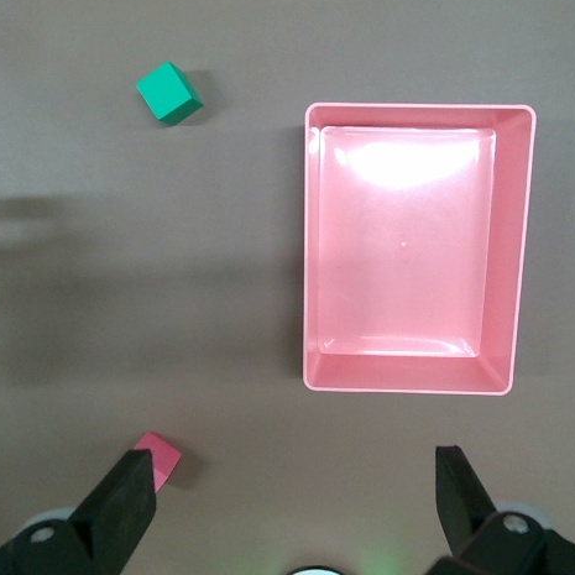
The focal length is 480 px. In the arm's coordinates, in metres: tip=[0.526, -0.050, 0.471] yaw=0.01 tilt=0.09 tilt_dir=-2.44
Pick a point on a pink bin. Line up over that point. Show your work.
Pink bin: at (521, 241)
Going straight down, the gripper lands at: (339, 263)
Offset right in the picture ≈ 0.202 m
Offset up in the picture ≈ 0.037 m
Picture right, in the arm's axes = (cos(yaw), sin(yaw)) = (cos(0.01), sin(0.01)) = (1.000, 0.010)
Picture up, in the arm's axes = (-sin(yaw), cos(yaw)) = (-0.010, 1.000)
Move = offset right × picture right + offset up × picture up = 0.202 × (1.000, 0.010) + 0.037 × (-0.010, 1.000) = (0.202, 0.039) m
Goal = tip + move = (0.526, -0.050) + (0.202, 0.039) = (0.728, -0.011) m
Length of the move = √(0.202² + 0.039²) = 0.206 m
Lined up already (within 0.02 m)? 0.206 ≥ 0.02, so no
